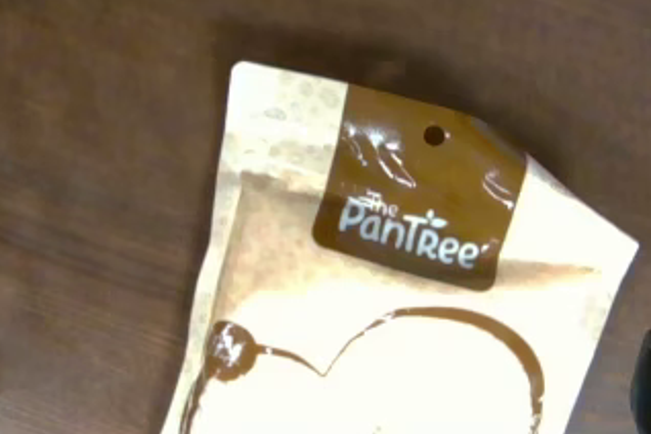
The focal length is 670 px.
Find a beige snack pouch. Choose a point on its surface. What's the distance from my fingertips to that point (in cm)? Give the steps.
Where the fingertips would meet: at (302, 371), depth ≈ 9.5 cm
Beige snack pouch: at (410, 279), depth ≈ 24.7 cm
Forward = object depth - fingertip depth = 24.7 - 9.5 = 15.2 cm
Right of the fingertips ≈ 3.8 cm
Down from the fingertips ≈ 1.9 cm
Straight-line distance = sqrt(forward^2 + right^2 + down^2) = sqrt(15.2^2 + 3.8^2 + 1.9^2) = 15.8 cm
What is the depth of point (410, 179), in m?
0.248
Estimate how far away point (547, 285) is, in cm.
24.2
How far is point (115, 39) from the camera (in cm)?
27.7
